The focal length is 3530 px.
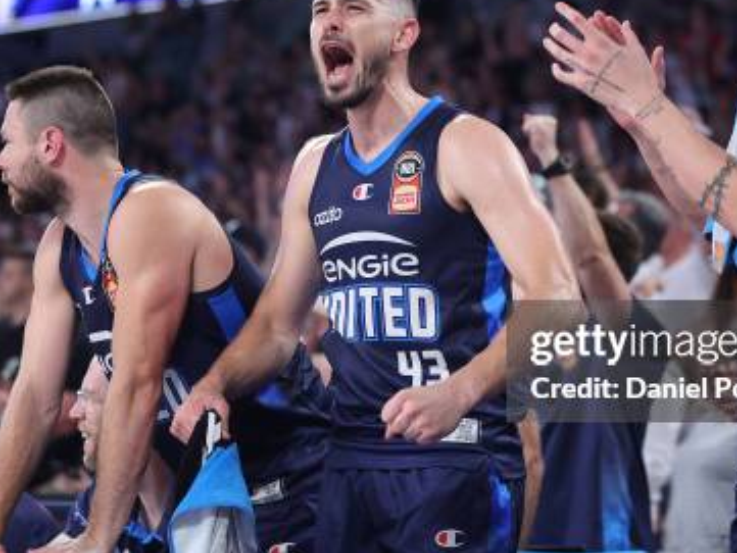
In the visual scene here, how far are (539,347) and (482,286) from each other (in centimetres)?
55

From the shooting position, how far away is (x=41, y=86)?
850 centimetres

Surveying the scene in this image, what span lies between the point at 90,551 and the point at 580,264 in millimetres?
4122

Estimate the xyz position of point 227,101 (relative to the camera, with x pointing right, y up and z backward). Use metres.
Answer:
(-1.18, 1.47, -29.49)

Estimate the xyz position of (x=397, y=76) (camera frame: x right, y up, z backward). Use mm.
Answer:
(67, 467, -8228)

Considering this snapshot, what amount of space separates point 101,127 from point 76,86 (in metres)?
0.12

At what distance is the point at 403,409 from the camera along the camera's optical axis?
6.80 meters

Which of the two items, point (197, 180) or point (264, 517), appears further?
point (197, 180)

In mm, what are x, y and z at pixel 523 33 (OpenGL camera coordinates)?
(1148, 1797, -26046)

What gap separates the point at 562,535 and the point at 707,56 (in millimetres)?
12701

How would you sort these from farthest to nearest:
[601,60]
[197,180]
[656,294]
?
[197,180]
[656,294]
[601,60]

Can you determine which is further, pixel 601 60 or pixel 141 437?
pixel 141 437

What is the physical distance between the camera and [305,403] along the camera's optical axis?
8.87 metres

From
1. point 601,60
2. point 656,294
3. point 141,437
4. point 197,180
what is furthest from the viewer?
point 197,180

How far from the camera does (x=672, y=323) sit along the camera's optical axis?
370 inches

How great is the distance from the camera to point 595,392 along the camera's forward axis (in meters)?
8.92

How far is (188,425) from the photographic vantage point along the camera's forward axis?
7266mm

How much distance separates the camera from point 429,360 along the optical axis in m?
7.76

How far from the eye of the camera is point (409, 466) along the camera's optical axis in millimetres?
7726

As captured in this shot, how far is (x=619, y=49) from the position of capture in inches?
252

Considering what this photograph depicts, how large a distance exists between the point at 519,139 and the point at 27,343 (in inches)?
584

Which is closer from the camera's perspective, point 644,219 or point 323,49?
point 323,49

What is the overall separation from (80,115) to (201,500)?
200 centimetres
